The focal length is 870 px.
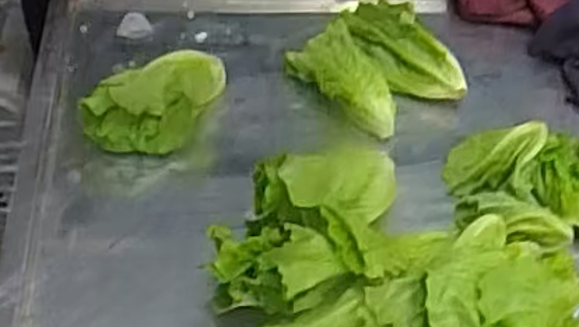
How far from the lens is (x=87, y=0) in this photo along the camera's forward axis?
2.831ft

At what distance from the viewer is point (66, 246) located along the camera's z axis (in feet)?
2.211

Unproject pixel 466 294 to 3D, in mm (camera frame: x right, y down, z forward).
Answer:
(115, 85, 559)

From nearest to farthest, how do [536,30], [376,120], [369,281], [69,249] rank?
[369,281]
[69,249]
[376,120]
[536,30]

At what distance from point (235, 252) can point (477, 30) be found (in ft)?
1.364

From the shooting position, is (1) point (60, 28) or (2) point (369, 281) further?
(1) point (60, 28)

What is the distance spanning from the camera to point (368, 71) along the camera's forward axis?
2.561ft

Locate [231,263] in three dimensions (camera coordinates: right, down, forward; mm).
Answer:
(-38, 66, 581)

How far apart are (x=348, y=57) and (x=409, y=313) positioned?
30.3 centimetres

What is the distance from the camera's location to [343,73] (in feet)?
2.505

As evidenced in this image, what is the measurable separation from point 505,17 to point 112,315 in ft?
1.583

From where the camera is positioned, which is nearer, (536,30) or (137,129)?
(137,129)

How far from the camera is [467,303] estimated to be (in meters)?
0.557

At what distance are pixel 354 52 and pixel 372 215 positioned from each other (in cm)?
20.5

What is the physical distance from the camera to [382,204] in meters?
0.664

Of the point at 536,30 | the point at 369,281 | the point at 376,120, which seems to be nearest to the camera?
the point at 369,281

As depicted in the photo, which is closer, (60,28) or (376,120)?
(376,120)

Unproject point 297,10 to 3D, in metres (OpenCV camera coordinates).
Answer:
(0.008, -0.157, 0.896)

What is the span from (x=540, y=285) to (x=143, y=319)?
281 millimetres

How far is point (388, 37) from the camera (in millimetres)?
798

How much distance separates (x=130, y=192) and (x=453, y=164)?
27.0 centimetres

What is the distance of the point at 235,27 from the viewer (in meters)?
0.888

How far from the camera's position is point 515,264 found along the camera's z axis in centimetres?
59.6
